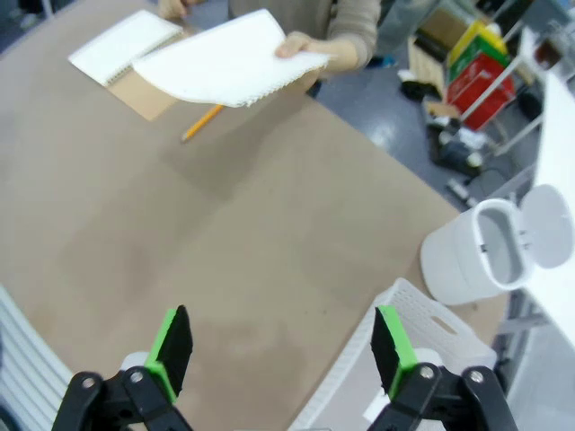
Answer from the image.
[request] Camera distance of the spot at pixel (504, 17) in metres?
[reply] 2.441 m
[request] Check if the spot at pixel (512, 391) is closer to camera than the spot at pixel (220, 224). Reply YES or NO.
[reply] NO
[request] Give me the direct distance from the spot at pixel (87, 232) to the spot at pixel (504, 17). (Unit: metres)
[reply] 3.997 m
